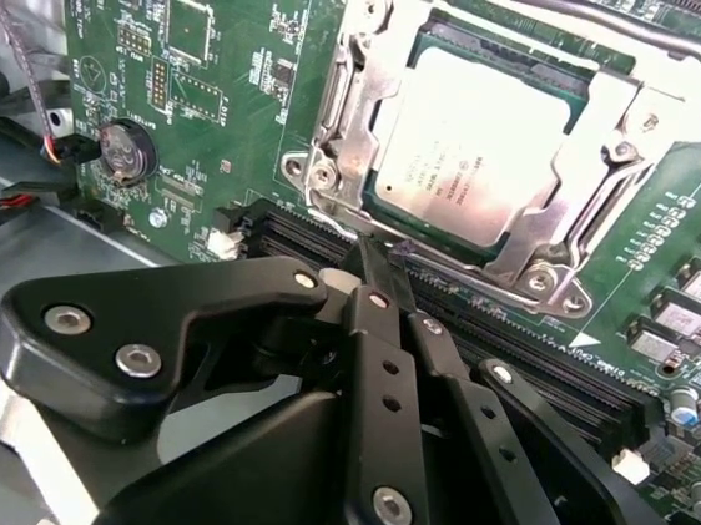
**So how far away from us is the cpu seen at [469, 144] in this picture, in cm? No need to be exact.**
12

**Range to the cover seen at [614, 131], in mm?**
110

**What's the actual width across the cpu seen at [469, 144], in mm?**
44

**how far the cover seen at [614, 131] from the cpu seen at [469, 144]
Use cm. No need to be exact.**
3

